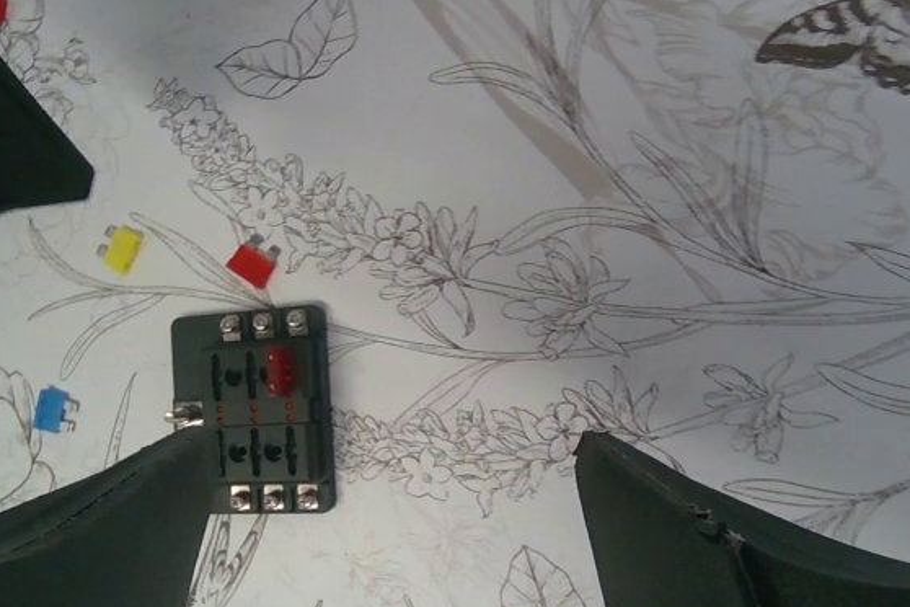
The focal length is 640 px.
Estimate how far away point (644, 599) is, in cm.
10.8
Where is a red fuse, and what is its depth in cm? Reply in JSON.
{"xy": [255, 265], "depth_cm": 27.3}
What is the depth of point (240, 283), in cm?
27.7
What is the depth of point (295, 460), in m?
0.250
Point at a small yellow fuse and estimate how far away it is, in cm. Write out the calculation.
Location: (119, 250)
Edge pixels: (111, 266), (128, 227)
Span in pixels = sqrt((128 - 111)^2 + (266 - 227)^2) = 43 px
Actual span ≈ 1.9 cm
Distance from the camera = focal length * actual span / span in pixels = 640 * 1.9 / 43 = 28.3 cm
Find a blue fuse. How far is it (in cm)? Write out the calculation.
Location: (54, 403)
Edge pixels: (52, 431), (60, 390)
Span in pixels = sqrt((60 - 52)^2 + (431 - 390)^2) = 42 px
Actual span ≈ 1.9 cm
Distance from the camera = focal length * actual span / span in pixels = 640 * 1.9 / 42 = 29.0 cm
